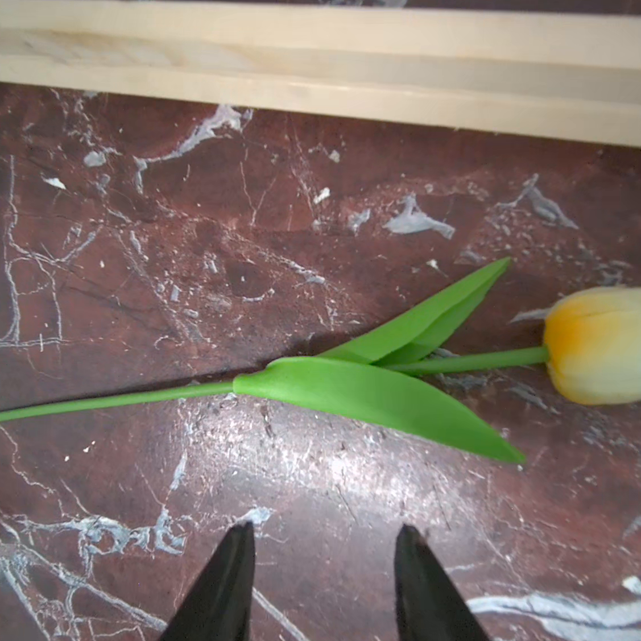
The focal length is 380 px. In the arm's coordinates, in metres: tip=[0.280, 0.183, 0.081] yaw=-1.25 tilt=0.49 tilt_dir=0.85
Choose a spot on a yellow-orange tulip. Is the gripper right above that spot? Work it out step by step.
Yellow-orange tulip: pixel (343, 387)
Going straight down, the gripper lands at: (364, 446)
Error right in the picture ≈ -0.005 m
Error up in the picture ≈ 0.027 m
Picture right, in the arm's axes = (cos(yaw), sin(yaw)) = (cos(-1.25), sin(-1.25)) = (0.315, -0.949)
Picture up, in the arm's axes = (-sin(yaw), cos(yaw)) = (0.949, 0.315)
Move = error right × picture right + error up × picture up = -0.005 × (0.315, -0.949) + 0.027 × (0.949, 0.315) = (0.024, 0.013) m
Goal = tip + move = (0.280, 0.183) + (0.024, 0.013) = (0.304, 0.196) m
Length of the move = √(0.024² + 0.013²) = 0.027 m
Lined up (within 0.02 m)? 0.027 ≥ 0.02, so no
